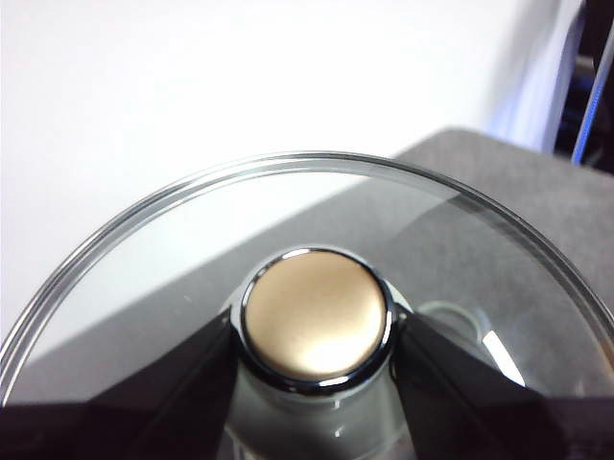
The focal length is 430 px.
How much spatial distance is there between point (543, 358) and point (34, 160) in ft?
2.087

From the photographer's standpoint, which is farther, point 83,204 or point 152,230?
point 152,230

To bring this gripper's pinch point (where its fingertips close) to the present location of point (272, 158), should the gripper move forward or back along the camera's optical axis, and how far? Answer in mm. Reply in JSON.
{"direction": "forward", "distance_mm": 89}

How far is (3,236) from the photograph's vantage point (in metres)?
0.508

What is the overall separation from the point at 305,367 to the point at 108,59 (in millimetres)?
497

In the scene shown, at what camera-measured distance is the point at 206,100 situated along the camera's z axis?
59.1 centimetres

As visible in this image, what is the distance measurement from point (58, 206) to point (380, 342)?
1.784 ft

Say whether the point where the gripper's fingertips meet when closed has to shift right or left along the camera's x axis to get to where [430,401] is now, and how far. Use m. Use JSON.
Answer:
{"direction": "right", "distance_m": 0.025}

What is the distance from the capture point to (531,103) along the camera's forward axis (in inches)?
49.84

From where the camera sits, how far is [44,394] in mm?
560

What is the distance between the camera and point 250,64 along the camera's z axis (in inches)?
23.90

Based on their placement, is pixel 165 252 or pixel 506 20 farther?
pixel 506 20

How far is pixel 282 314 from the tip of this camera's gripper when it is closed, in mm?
28

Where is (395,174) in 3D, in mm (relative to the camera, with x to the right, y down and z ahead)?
(42, -29, 226)

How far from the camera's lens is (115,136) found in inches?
21.02

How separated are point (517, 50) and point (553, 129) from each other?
507mm

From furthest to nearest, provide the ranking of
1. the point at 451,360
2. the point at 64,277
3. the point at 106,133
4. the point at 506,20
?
the point at 506,20, the point at 106,133, the point at 64,277, the point at 451,360

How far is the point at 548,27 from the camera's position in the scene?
1.115 metres

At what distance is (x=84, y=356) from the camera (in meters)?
0.601

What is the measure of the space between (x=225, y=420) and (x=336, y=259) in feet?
0.172

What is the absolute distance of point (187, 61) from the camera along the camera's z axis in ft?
1.786

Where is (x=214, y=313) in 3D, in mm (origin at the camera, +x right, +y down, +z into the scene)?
(-145, 122, 635)

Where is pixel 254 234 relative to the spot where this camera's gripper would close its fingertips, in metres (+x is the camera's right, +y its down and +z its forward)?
(-0.105, -0.020, 0.637)

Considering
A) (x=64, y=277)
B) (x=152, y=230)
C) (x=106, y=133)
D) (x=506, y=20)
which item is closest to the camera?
(x=64, y=277)

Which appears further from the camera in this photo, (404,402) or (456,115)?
(456,115)

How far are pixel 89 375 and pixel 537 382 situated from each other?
559 mm

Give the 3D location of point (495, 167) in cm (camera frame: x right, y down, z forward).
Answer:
(37.0, -13.0, 89.3)
